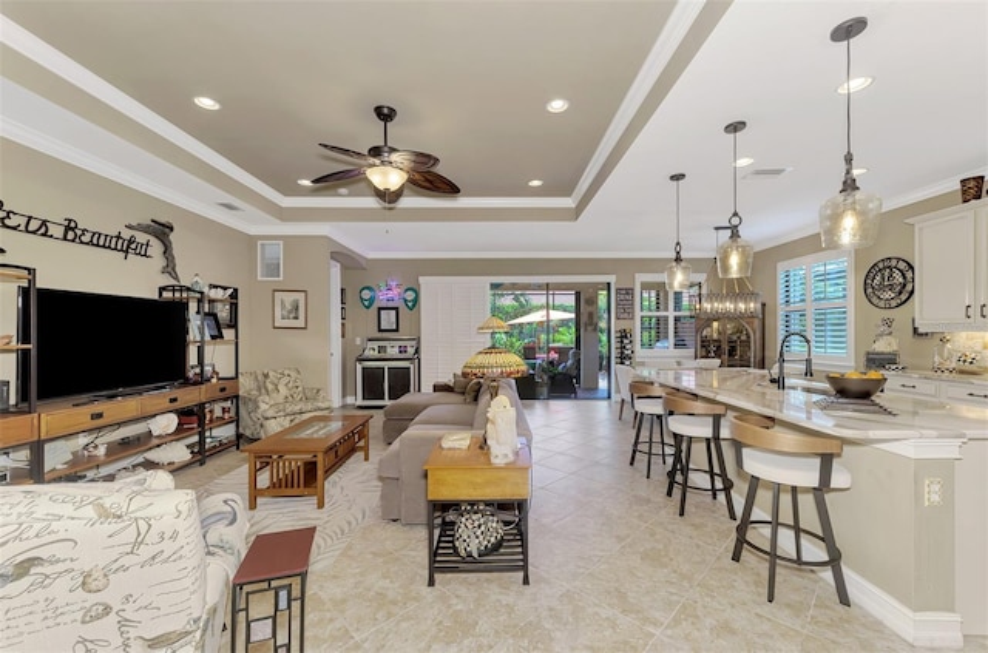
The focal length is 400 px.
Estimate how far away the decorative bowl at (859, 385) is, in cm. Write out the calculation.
Edge pixels: (825, 378), (885, 382)
Real size ≈ 32.6 cm
Size in the image = √((885 - 825)² + (382 - 378)²) = 60 px
Distance = focal length × real size / size in the image = 400 × 32.6 / 60 = 217.3 cm
